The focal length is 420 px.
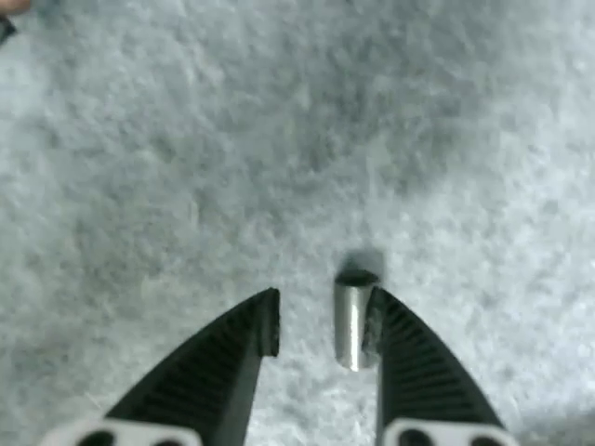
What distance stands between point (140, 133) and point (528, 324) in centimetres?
17.8

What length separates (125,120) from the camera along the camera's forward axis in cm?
13.5

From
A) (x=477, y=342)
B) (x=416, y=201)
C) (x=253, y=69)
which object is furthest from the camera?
(x=477, y=342)

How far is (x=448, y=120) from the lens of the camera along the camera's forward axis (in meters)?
0.157

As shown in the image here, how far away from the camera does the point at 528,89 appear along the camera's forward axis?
0.160 metres

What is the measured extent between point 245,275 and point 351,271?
41 millimetres

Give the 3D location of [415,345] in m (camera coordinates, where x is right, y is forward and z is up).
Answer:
(0.026, 0.102, -0.030)

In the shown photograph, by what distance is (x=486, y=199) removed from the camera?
6.62 inches

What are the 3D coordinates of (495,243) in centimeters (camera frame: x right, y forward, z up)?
(7.8, 17.4, -0.8)

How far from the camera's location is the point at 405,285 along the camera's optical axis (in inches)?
6.72

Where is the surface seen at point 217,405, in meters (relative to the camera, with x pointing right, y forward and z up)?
(-0.018, 0.084, -0.036)

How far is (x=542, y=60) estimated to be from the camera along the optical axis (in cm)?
15.9

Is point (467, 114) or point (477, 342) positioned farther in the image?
point (477, 342)

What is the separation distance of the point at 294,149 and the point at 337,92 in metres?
0.025

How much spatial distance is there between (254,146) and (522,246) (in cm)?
11.9

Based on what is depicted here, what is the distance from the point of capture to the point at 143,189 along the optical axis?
142mm

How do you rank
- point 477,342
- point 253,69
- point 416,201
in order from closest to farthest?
point 253,69
point 416,201
point 477,342

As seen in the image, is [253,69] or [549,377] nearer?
[253,69]

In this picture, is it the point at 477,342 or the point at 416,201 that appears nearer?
the point at 416,201

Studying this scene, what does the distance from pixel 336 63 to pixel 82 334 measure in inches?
5.13

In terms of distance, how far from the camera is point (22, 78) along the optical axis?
0.417ft

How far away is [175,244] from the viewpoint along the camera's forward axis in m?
0.149

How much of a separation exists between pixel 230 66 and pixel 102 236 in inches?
2.81
